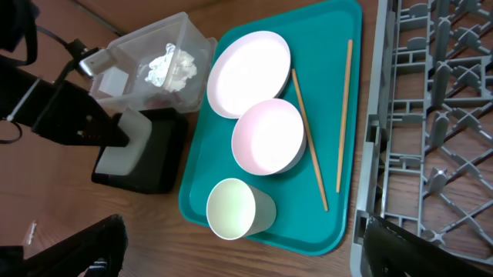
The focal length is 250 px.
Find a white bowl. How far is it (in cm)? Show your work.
Position in the image: (267, 139)
Edge pixels: (231, 143), (304, 131)
Apparent size = sqrt((304 - 231)^2 + (143 - 131)^2) = 74 px
Real size: about 11.5 cm
Depth = focal length * real size / apparent size = 250 * 11.5 / 74 = 38.9 cm
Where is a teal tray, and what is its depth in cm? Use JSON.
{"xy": [317, 28], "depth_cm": 44.4}
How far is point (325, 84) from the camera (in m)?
0.398
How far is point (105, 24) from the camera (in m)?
0.937
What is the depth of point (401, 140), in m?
0.313
